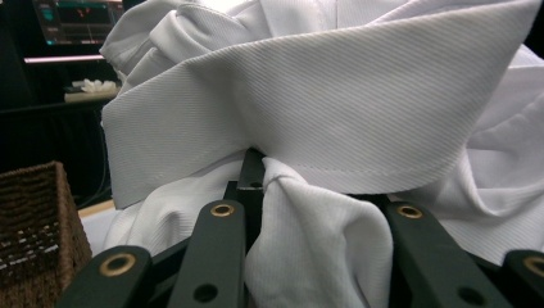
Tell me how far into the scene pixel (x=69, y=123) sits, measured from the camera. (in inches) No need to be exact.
56 in
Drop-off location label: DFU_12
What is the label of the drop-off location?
DFU_12
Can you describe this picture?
A close-up shows dark gripper jaws at a bunched white garment, with a brown woven basket to the left and a screen in the dark background.
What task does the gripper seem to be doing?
Handling a piece of clothing
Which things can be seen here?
White fabric, a dark gripper, a brown woven basket and part of a screen are in view.
